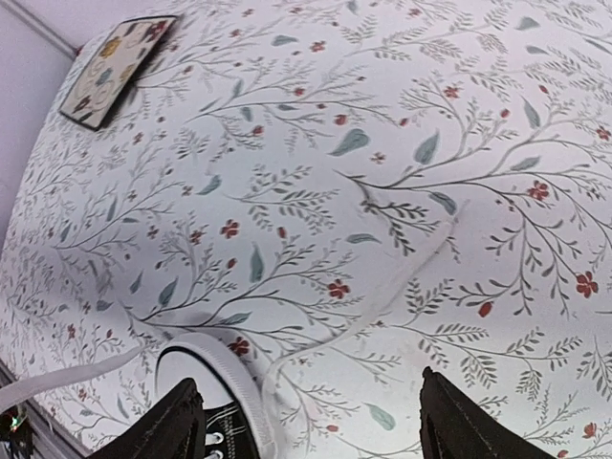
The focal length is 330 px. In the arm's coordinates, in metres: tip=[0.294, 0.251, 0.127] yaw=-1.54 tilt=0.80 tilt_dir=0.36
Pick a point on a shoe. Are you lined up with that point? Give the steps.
Shoe: pixel (239, 434)
Spot straight below the gripper: (370, 357)
Gap right in the image ≈ -0.085 m
Gap up in the image ≈ -0.054 m
Image right, in the arm's axes = (cos(yaw), sin(yaw)) = (cos(-1.54), sin(-1.54)) = (0.031, -1.000)
Image up, in the arm's axes = (-sin(yaw), cos(yaw)) = (1.000, 0.031)
Move = gap right * image right + gap up * image up = -0.085 * (0.031, -1.000) + (-0.054) * (1.000, 0.031) = (-0.057, 0.083) m
Goal = tip + move = (0.294, 0.251) + (-0.057, 0.083) = (0.237, 0.334) m
Distance to move = sqrt((-0.057)^2 + 0.083^2) = 0.101 m
Lined up (within 0.02 m)? 0.101 >= 0.02, so no
